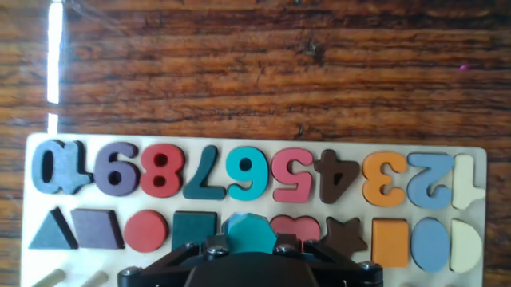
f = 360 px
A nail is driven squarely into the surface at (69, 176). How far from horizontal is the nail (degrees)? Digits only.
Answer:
88
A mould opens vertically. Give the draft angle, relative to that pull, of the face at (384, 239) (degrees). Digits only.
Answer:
86
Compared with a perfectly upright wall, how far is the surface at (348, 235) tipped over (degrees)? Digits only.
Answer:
88
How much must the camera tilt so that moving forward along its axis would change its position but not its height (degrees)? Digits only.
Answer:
89
